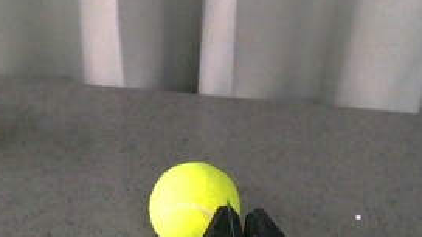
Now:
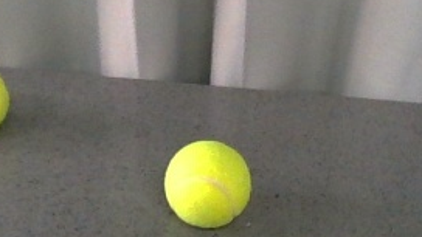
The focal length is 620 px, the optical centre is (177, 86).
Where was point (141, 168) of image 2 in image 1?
[126, 186]
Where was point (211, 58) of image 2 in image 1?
[199, 65]
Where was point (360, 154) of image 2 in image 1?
[354, 169]
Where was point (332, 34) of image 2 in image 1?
[325, 42]
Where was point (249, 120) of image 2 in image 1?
[238, 132]
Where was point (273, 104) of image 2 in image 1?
[264, 115]
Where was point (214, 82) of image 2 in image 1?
[202, 91]
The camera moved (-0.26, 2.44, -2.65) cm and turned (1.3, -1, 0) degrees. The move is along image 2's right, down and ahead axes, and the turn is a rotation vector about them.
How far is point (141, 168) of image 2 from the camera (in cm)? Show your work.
In image 1: (126, 186)
Lens distortion: small
Corrected for the turn = (126, 186) rotated by (-1.3, 1, 0) degrees = (137, 200)
Shift in y = 200 - 168 = 32 px
Pixels from centre = 200 - 86 = 114 px
Depth = (focal length * move down - pixels from centre * move ahead) / shift = (620 * 2.44 - 114 * (-2.65)) / 32 = (1512.8 - (-302.1)) / 32 = 1814.9 / 32 = 56.7 cm
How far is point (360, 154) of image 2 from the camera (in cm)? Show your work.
In image 1: (354, 169)
Lens distortion: small
Corrected for the turn = (354, 169) rotated by (-1.3, 1, 0) degrees = (366, 184)
Shift in y = 184 - 154 = 30 px
Pixels from centre = 184 - 86 = 98 px
Depth = (focal length * move down - pixels from centre * move ahead) / shift = (620 * 2.44 - 98 * (-2.65)) / 30 = (1512.8 - (-259.7)) / 30 = 1772.5 / 30 = 59.1 cm
